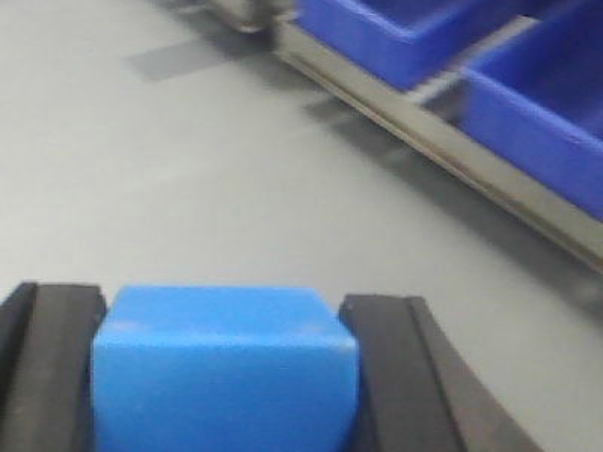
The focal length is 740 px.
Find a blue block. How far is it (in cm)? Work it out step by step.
Pixel: (225, 387)
Edges: (97, 431), (348, 431)
Size in the image = 348 − 97 = 251 px
Real size ≈ 3.3 cm
Distance from the camera = focal length × real size / size in the image = 740 × 3.3 / 251 = 9.7 cm
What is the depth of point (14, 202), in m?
1.548
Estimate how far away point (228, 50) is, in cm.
166.5
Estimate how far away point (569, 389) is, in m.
1.290
